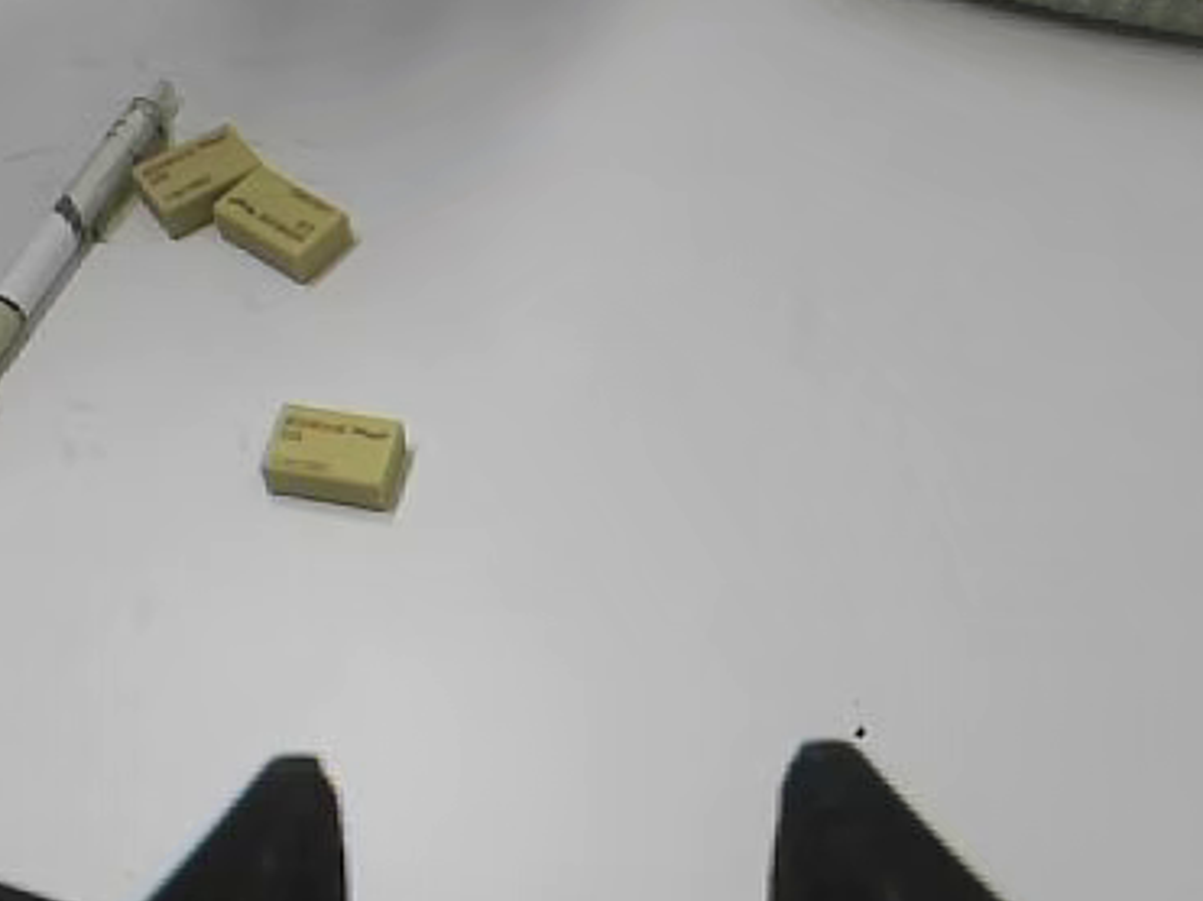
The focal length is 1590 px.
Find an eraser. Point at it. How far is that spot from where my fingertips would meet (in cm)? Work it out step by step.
Where the fingertips would meet: pixel (566, 880), depth ≈ 12.1 cm
Eraser: pixel (332, 458), depth ≈ 37.5 cm
Ahead = object depth − fingertip depth = 37.5 − 12.1 = 25.4 cm
Right of the fingertips ≈ -5.8 cm
Down from the fingertips ≈ -4.6 cm
Distance = √(ahead² + right² + down²) = √(25.4² + (-5.8)² + (-4.6)²) = 26.5 cm
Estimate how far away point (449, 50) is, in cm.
46.5
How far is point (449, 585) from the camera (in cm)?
36.7
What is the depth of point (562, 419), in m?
0.392
